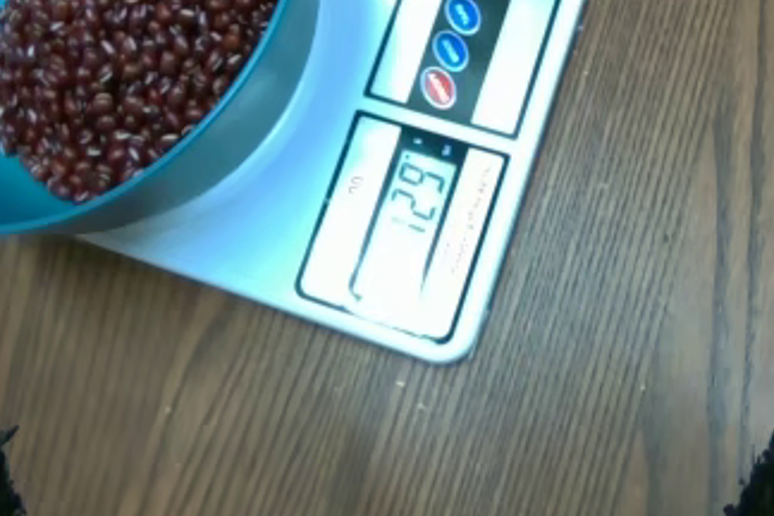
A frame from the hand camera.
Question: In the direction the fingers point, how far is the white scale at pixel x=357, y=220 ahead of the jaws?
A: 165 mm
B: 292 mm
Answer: A

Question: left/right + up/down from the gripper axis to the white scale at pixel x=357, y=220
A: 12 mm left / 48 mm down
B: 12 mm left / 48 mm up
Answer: A

